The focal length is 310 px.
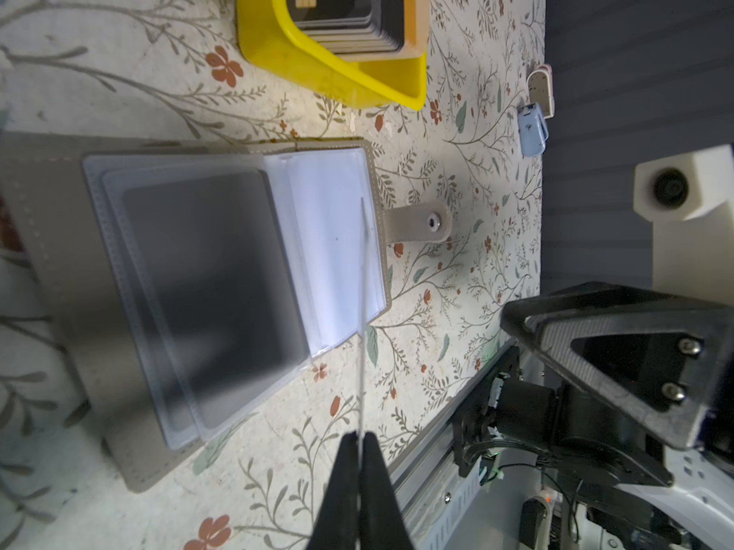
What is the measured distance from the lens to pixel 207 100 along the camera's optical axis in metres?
0.121

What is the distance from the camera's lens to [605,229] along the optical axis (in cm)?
53.7

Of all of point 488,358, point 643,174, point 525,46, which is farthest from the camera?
point 525,46

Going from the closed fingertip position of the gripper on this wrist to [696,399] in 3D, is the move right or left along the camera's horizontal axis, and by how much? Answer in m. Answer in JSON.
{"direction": "right", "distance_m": 0.153}

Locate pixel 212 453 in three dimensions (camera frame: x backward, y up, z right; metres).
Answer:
(-0.129, -0.071, -0.066)

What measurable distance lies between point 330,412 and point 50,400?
0.125 metres

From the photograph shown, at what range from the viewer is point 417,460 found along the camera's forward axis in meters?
0.265

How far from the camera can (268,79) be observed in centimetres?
14.0

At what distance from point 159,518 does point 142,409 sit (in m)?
0.048

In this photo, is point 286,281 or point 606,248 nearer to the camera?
point 286,281

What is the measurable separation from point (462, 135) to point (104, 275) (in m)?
0.293

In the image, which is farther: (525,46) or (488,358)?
(525,46)

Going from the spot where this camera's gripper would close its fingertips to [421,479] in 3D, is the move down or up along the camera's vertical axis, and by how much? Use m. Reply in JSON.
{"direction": "down", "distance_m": 0.116}

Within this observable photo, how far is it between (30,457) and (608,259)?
68.7cm

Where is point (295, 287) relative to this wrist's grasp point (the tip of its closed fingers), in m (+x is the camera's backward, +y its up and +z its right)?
(-0.050, 0.045, -0.030)

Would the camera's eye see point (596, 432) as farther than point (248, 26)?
Yes

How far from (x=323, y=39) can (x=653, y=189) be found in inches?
7.50

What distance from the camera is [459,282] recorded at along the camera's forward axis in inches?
12.16

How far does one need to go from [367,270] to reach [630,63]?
1.907 feet

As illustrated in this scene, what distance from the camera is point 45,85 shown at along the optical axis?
8.6 centimetres

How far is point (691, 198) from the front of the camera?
159 millimetres

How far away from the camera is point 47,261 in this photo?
8.1cm

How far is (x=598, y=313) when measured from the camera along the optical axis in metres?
0.156

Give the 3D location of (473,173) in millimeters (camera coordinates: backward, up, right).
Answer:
(-321, 98, 108)

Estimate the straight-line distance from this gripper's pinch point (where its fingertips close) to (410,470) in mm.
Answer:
196

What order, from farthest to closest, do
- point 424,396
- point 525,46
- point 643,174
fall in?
point 525,46 > point 424,396 > point 643,174

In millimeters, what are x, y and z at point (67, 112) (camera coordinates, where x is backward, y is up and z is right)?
(-90, 46, -91)
